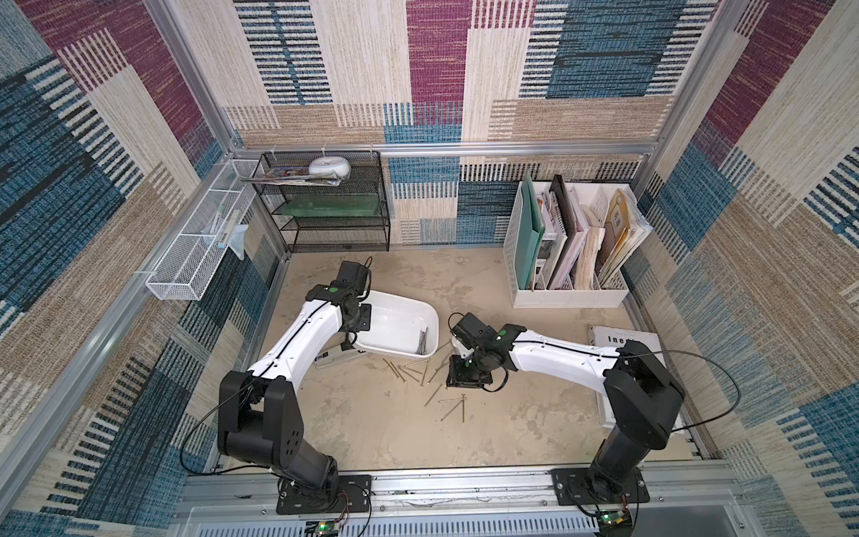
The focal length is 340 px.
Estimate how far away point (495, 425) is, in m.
0.84
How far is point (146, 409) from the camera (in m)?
0.67
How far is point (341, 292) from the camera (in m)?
0.62
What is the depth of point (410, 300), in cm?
95.7
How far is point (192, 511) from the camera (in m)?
0.73
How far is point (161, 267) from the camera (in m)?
0.67
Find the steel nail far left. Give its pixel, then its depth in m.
(384, 360), 0.950 m
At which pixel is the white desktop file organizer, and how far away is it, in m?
(559, 239), 0.894 m
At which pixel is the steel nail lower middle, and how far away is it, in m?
(438, 388), 0.904 m
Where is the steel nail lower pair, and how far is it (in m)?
(463, 397), 0.886 m
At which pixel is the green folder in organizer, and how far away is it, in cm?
(529, 232), 83.3 cm
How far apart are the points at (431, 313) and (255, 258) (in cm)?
59.9
